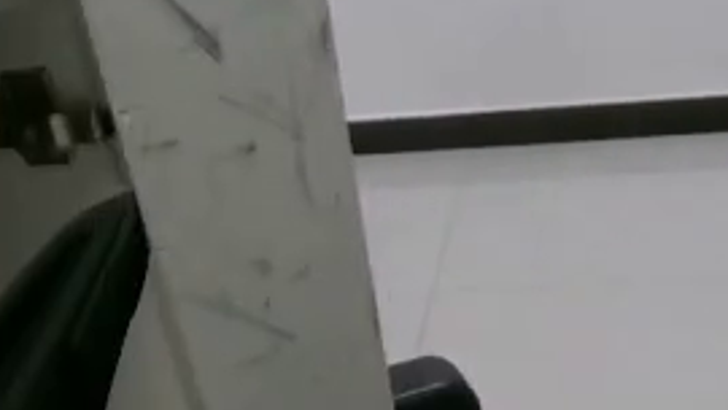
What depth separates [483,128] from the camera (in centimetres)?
150.5

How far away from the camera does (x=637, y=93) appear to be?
1475mm

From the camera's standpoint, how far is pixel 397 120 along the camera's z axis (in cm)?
152.2

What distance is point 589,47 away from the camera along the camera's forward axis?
147.7 centimetres
